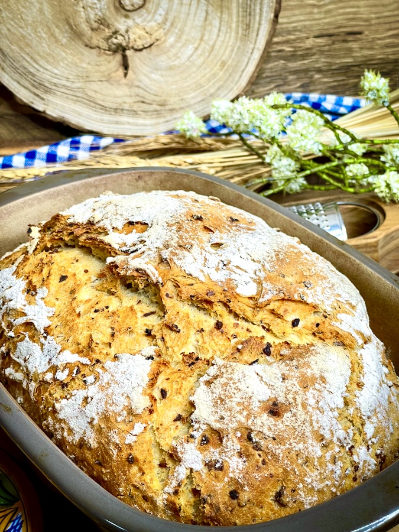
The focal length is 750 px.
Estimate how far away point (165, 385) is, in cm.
53.2
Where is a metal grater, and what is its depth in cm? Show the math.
Position in the image: (330, 216)
Edge pixels: (287, 207), (380, 221)
Size in pixels = √((380 - 287)² + (221 - 207)²) = 94 px
True size ≈ 9.6 cm
Distance = focal length · true size / size in pixels = 750 · 9.6 / 94 = 76.6 cm
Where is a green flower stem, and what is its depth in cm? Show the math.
Position in the image: (322, 117)
Edge pixels: (271, 105), (357, 138)
Size in pixels = √((357 - 271)² + (138 - 105)²) = 92 px
True size ≈ 9.4 cm
Distance = focal length · true size / size in pixels = 750 · 9.4 / 92 = 76.6 cm
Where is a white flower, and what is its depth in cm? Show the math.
Position in the image: (252, 114)
Edge pixels: (210, 112), (288, 115)
Size in pixels = √((288 - 210)² + (115 - 112)²) = 78 px
True size ≈ 8.0 cm
Distance = focal length · true size / size in pixels = 750 · 8.0 / 78 = 76.9 cm
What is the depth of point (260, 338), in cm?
54.9
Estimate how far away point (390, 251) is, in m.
0.76
